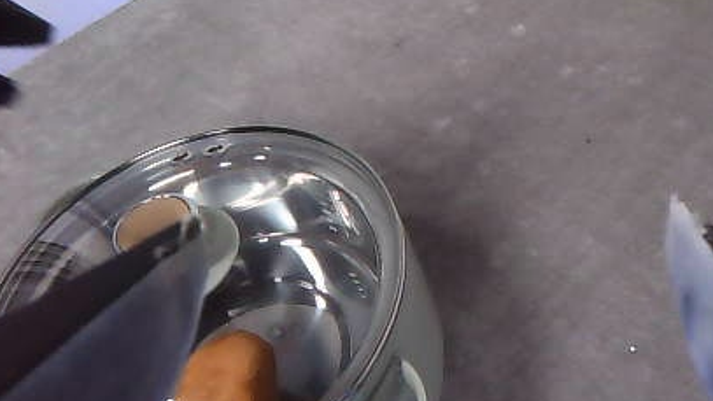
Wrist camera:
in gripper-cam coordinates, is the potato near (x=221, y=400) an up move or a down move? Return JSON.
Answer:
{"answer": "down"}
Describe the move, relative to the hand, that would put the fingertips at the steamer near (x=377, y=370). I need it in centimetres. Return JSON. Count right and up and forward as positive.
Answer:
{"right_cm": -3, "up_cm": -20, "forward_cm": 20}
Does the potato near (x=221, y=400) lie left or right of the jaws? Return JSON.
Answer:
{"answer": "left"}
